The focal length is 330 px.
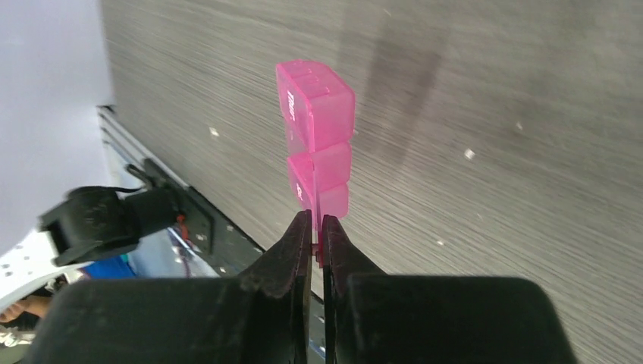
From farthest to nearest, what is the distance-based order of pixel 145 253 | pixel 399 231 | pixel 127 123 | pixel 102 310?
pixel 145 253, pixel 127 123, pixel 399 231, pixel 102 310

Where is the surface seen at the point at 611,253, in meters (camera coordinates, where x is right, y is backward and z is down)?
(0.136, -0.153, 0.033)

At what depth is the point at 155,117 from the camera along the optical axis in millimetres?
466

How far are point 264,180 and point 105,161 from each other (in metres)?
0.534

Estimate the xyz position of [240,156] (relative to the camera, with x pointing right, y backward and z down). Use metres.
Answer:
(-0.087, -0.345, -0.028)

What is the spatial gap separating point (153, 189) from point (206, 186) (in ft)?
0.331

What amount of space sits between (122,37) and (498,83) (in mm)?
508

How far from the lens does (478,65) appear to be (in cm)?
16.9

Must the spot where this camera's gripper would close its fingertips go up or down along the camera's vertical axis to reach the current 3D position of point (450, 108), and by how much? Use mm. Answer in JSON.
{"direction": "up", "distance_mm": 59}

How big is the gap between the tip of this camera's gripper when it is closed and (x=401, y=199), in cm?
9.4

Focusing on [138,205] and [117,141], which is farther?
[117,141]

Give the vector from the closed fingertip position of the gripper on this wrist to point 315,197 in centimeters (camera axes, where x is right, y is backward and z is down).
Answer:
(-0.1, -0.8, -1.0)

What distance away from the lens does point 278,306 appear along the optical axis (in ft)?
0.147

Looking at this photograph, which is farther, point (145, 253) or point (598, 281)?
point (145, 253)

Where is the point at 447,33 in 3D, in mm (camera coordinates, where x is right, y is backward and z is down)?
(67, -175, -80)

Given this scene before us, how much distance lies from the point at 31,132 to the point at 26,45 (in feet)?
0.475

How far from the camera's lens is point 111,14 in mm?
471

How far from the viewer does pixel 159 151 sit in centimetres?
48.8

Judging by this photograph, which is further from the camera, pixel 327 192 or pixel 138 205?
pixel 138 205

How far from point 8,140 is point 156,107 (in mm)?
318

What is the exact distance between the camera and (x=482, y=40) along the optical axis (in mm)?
165

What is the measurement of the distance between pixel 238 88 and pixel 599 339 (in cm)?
31.8

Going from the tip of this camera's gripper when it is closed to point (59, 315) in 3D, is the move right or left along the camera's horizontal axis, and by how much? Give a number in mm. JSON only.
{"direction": "left", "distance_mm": 22}

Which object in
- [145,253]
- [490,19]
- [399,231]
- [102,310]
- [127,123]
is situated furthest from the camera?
[145,253]

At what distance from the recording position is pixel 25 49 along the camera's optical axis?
0.513 meters

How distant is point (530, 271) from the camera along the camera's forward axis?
0.591 ft

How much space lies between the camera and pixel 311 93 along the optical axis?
128 millimetres
